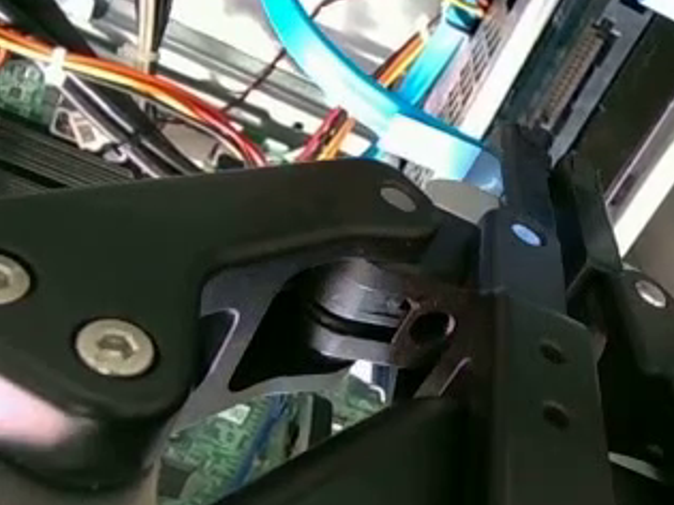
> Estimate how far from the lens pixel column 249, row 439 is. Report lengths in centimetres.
40.5 cm
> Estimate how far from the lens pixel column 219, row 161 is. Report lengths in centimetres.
31.7 cm
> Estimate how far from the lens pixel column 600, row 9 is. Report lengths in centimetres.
15.3 cm
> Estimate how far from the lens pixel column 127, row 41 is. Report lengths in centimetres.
32.1 cm
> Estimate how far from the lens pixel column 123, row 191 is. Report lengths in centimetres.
9.2 cm
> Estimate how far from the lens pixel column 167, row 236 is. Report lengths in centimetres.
8.9 cm
